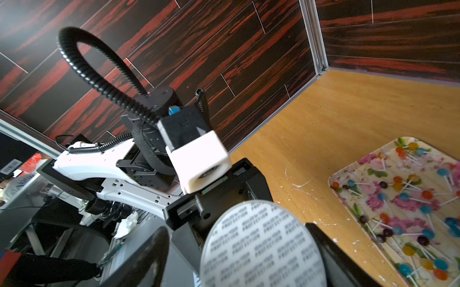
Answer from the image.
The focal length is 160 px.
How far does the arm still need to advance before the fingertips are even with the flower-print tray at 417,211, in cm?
roughly 15.8 cm
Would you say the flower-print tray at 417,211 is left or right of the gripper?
right
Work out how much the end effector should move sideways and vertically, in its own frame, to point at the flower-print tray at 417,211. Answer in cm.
right: 34.9 cm and down: 15.9 cm
